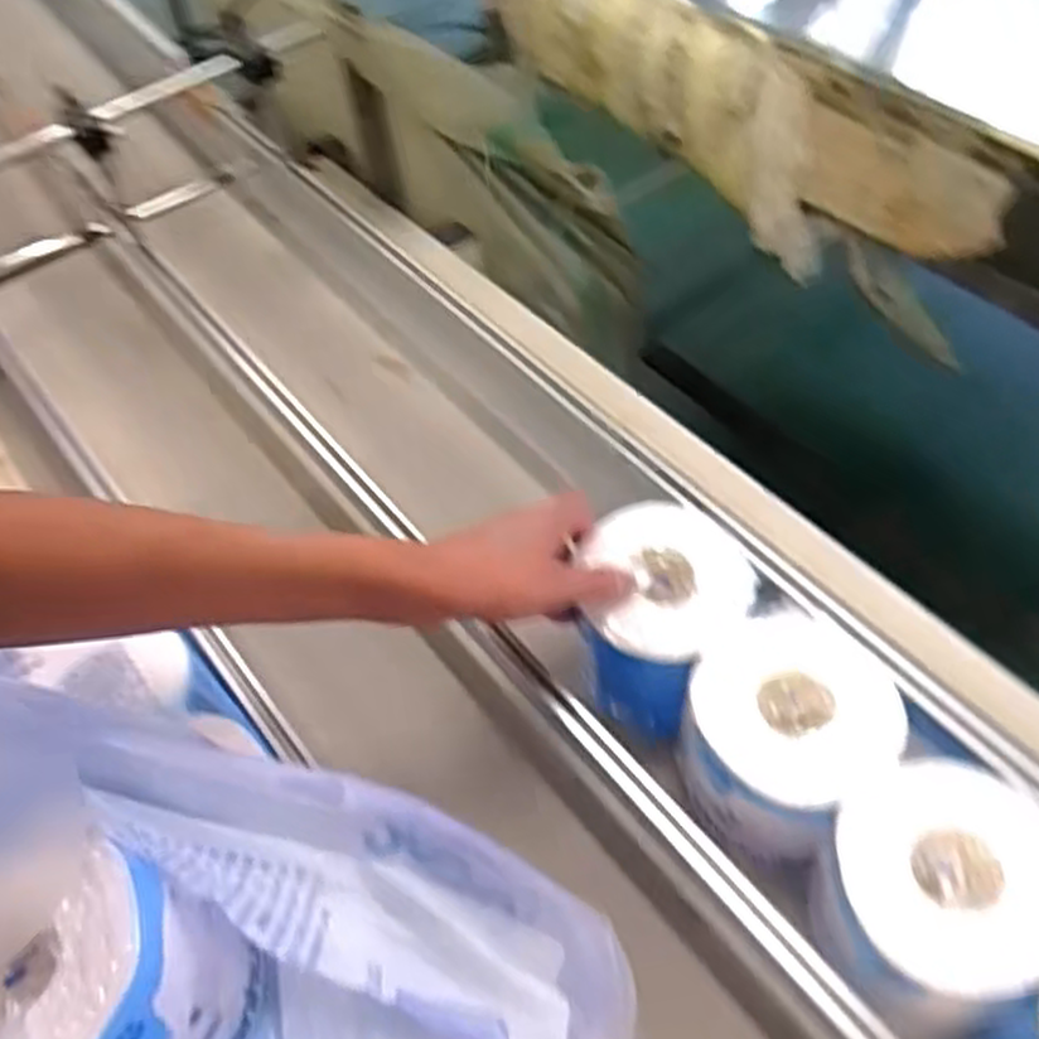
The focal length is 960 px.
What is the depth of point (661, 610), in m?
0.593
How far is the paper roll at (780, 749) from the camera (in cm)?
57.3
